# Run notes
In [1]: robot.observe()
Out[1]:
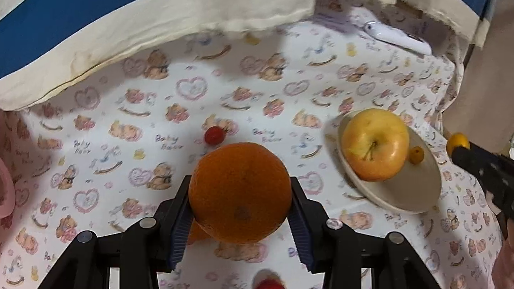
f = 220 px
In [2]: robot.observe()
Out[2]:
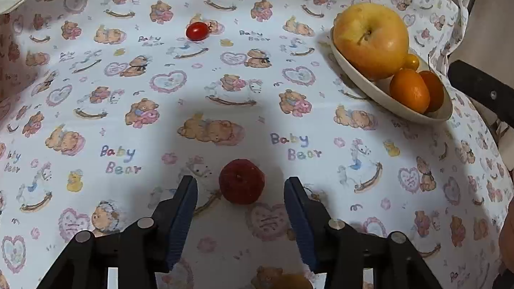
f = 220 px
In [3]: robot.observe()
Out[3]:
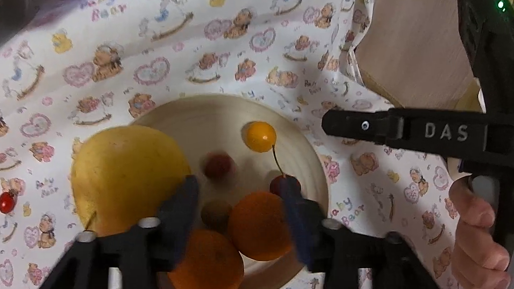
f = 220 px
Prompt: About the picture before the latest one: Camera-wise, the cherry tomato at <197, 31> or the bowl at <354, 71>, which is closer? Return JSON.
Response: {"result": "bowl"}

